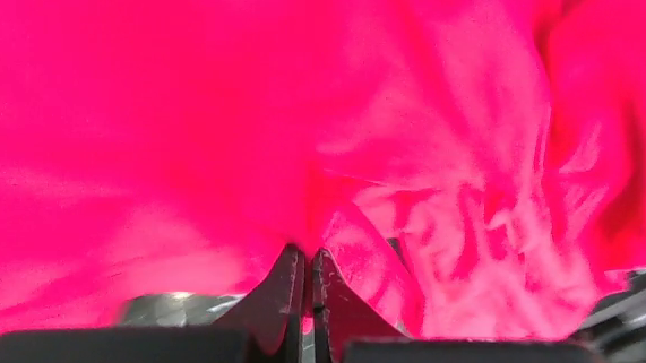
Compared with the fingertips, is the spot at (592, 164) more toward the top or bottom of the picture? top
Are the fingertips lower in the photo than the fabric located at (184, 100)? yes
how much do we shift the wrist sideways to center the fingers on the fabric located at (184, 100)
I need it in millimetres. left: 53 mm
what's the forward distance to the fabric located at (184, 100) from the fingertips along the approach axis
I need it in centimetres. 6.8 cm
